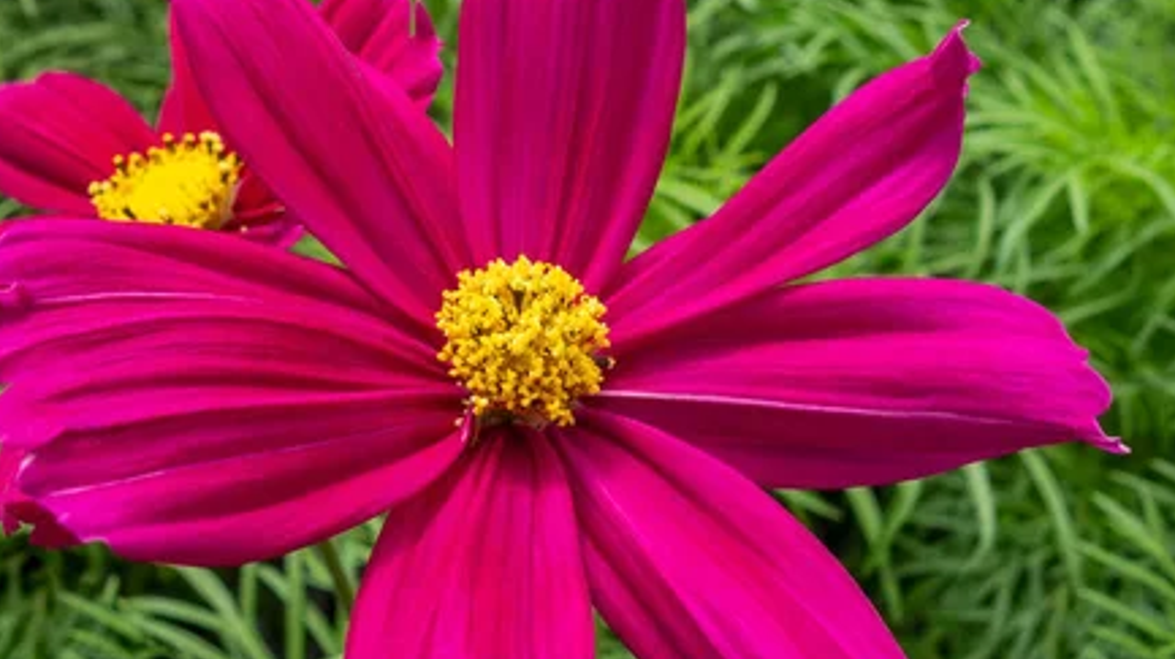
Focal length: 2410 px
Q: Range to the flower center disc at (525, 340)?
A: 16.9 cm.
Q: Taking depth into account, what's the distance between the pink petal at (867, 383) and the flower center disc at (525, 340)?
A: 2.4 cm.
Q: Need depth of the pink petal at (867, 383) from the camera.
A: 16.7 cm.
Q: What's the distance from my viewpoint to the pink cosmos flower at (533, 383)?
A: 17.0 cm.
